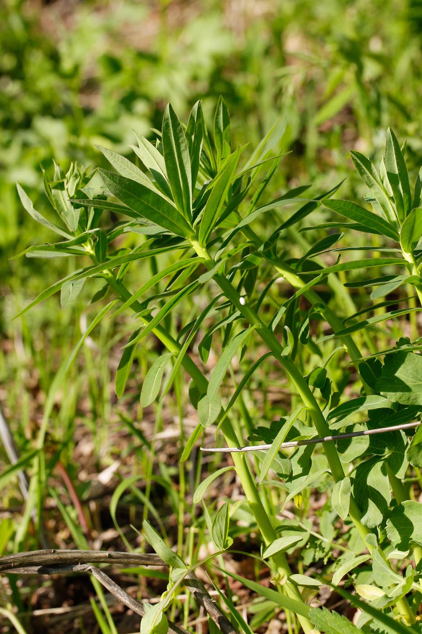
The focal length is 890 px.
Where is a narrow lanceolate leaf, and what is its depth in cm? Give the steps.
Location: (177, 162)
Edges: (168, 104), (187, 218)
Size in pixels = √((187 - 168)² + (218 - 104)²) = 116 px
Physical size ≈ 7.0 cm
Depth = focal length × physical size / size in pixels = 890 × 7.0 / 116 = 53.7 cm
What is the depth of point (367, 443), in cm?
55.7
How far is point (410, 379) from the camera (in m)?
0.538
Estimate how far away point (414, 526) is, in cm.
54.1
